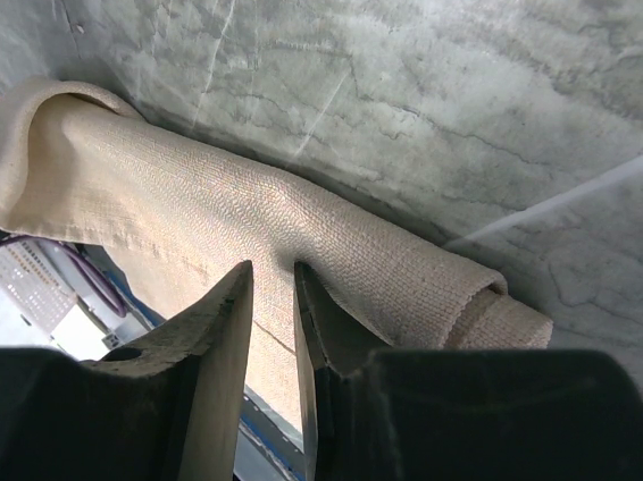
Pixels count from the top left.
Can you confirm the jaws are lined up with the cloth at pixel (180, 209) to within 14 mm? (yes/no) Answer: No
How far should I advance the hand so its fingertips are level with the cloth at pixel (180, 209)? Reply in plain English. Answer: I'd say 27 mm.
